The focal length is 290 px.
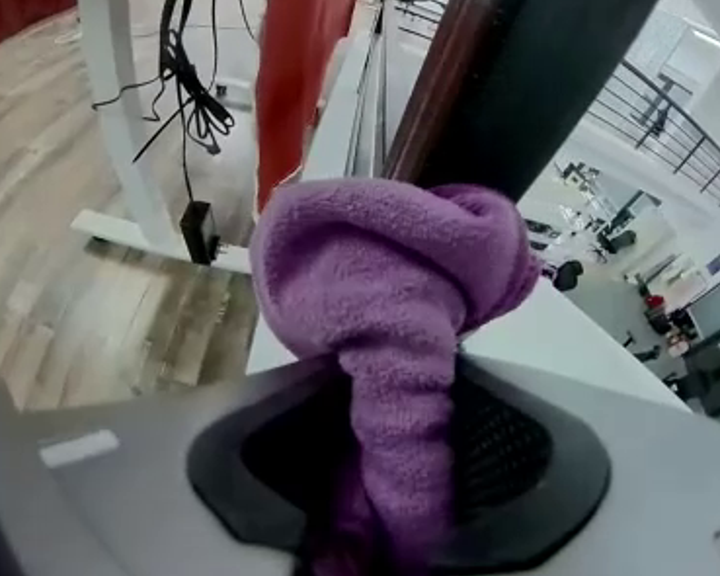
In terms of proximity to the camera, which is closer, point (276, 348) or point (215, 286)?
point (276, 348)

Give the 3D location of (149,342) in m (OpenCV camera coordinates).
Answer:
(-0.480, 0.145, 0.633)

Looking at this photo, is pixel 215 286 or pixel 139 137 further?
pixel 215 286

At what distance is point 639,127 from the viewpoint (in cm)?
249.4

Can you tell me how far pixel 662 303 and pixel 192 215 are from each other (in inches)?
320.73

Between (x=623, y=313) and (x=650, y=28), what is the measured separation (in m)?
5.456

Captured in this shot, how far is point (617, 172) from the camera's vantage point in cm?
275.9

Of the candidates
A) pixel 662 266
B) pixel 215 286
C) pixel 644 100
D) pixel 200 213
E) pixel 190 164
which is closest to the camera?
pixel 200 213

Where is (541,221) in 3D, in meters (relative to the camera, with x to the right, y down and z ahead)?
(2.860, -0.939, 4.012)

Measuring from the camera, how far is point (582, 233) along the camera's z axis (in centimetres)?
419.6

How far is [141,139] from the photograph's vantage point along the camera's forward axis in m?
0.422

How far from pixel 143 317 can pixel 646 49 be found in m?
6.515

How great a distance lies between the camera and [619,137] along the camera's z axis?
2722mm

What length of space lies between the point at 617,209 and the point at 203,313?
9.296m

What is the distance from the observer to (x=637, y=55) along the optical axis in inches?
98.73

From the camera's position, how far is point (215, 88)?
45.21 inches

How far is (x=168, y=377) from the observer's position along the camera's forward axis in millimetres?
613
